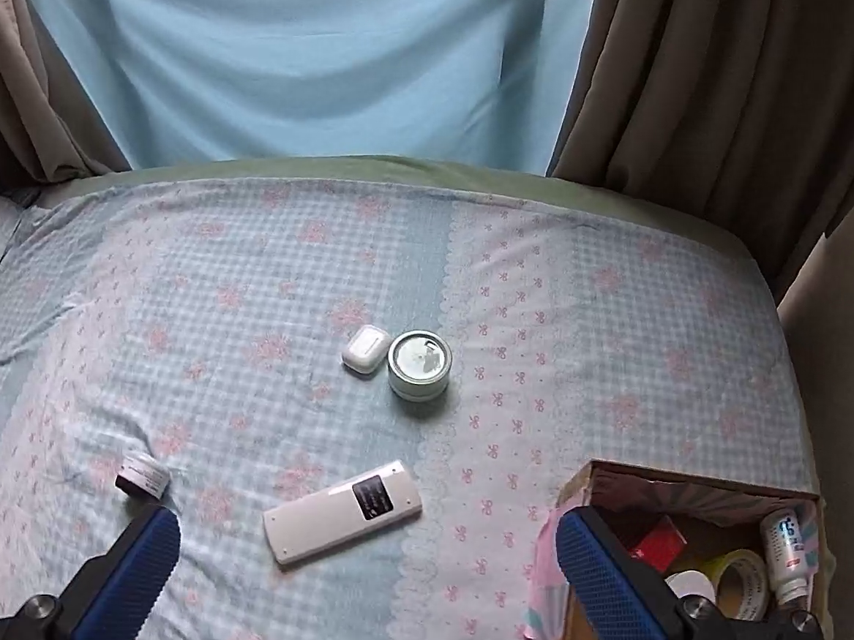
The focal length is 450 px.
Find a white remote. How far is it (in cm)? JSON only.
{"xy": [377, 498], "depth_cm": 42.8}
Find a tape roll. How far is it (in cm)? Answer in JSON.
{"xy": [727, 574], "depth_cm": 34.2}
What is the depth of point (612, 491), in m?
0.366
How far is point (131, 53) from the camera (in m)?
0.735
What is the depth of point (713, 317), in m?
0.502
